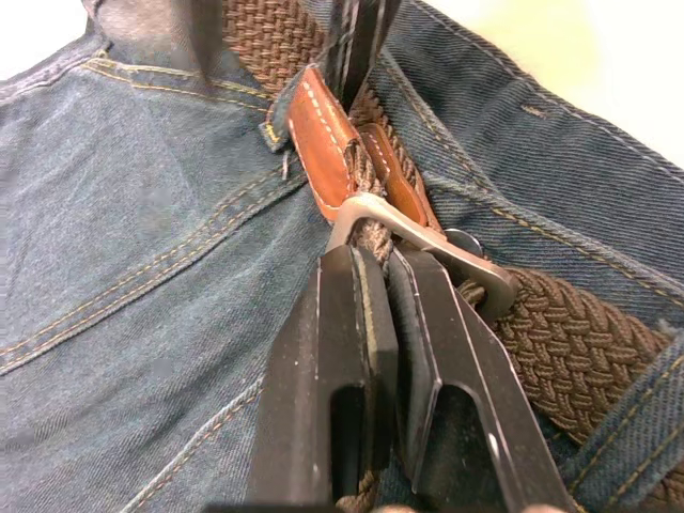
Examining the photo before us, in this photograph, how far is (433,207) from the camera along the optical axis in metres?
0.11

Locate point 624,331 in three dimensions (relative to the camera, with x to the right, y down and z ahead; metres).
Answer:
(0.055, 0.015, 0.081)

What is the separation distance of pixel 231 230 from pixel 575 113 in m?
0.10

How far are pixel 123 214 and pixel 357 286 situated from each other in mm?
127

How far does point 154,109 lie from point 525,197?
146 millimetres

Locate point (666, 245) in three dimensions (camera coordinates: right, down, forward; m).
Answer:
(0.076, -0.002, 0.097)

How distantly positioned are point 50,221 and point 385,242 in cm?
16.4

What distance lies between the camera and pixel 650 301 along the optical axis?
8.8 cm

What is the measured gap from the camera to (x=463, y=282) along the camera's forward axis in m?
0.09

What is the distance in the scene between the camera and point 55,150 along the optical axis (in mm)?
196

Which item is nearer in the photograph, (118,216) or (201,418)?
(201,418)

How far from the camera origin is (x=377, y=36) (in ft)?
0.36

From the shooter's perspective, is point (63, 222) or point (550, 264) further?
point (63, 222)

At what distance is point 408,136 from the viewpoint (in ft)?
0.39

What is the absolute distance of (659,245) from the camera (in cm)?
9.7

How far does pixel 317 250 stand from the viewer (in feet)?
0.40

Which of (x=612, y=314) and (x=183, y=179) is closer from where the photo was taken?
(x=612, y=314)

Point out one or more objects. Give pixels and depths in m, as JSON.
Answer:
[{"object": "silver buckle", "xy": [412, 229], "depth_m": 0.089}, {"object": "braided belt", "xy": [577, 342], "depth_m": 0.083}]
